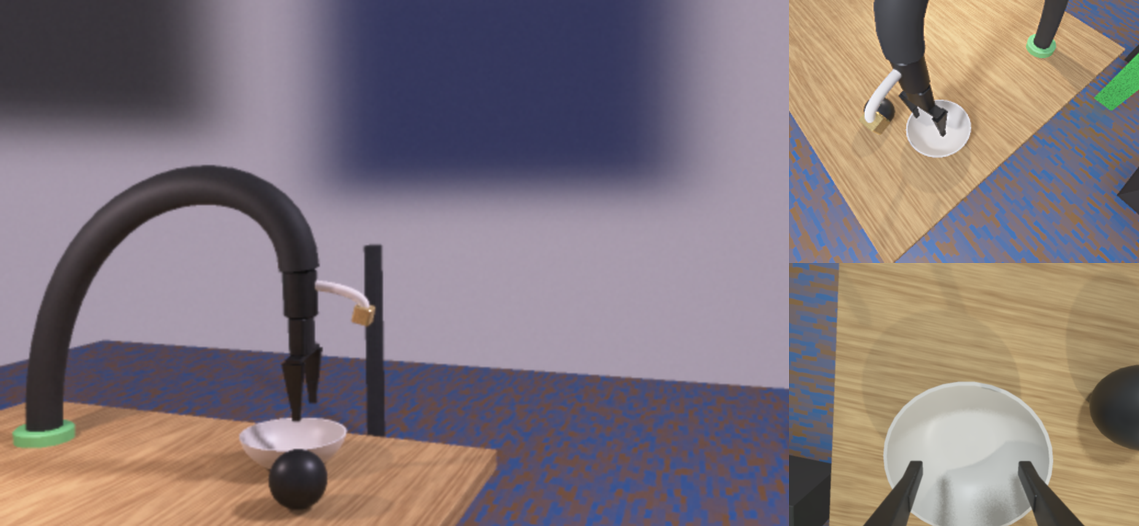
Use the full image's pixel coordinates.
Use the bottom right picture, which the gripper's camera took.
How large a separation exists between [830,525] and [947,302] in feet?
1.016

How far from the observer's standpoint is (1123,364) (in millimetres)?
194

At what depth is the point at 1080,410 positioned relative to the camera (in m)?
0.207

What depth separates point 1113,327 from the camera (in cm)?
18.6

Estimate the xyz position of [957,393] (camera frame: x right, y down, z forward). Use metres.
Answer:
(-0.007, 0.000, 0.189)

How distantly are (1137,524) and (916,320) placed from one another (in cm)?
34.2

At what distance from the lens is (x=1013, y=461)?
0.695 ft

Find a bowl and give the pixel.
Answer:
[967, 455]

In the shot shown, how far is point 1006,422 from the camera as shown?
0.205 m

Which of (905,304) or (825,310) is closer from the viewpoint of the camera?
(905,304)

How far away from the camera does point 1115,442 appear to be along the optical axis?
167mm

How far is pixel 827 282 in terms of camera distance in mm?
1043

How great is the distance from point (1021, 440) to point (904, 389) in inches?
5.21

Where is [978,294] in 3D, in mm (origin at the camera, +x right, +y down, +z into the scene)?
(14, -94, 187)

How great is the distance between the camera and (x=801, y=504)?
101.9 centimetres

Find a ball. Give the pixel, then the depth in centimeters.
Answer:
(1130,407), 14.3 centimeters

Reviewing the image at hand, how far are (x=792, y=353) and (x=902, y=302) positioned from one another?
132.3 centimetres

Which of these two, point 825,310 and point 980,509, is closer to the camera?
point 980,509
